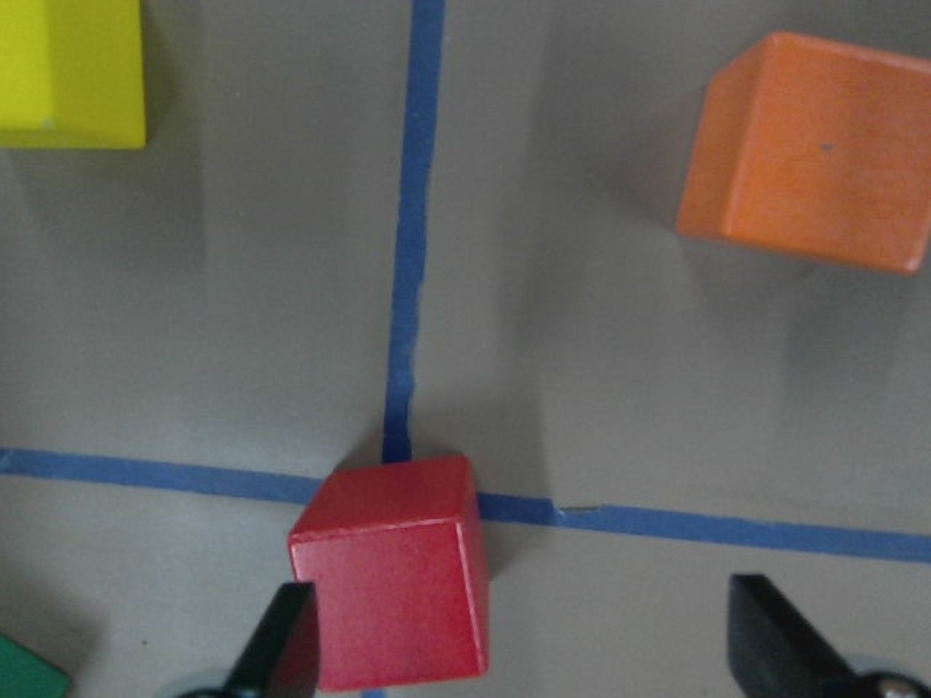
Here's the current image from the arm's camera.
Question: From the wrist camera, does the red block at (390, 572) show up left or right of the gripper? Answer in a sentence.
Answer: The red block at (390, 572) is positioned to the gripper's left.

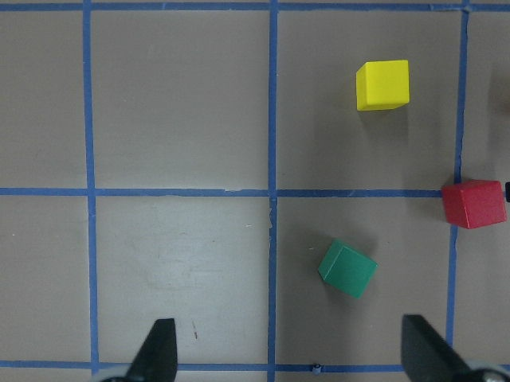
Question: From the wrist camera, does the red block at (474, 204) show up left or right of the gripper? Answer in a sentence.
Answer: The red block at (474, 204) is positioned to the gripper's right.

